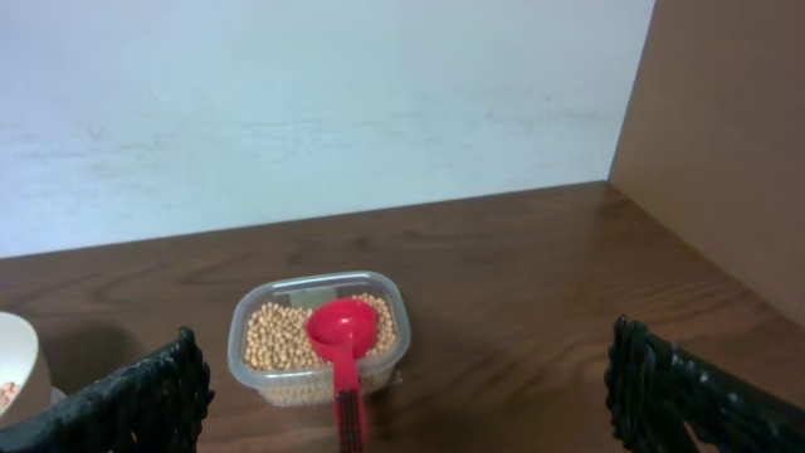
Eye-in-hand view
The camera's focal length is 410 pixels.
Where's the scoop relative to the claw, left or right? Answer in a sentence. The answer is left.
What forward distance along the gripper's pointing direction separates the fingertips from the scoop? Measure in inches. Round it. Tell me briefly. 10 inches forward.
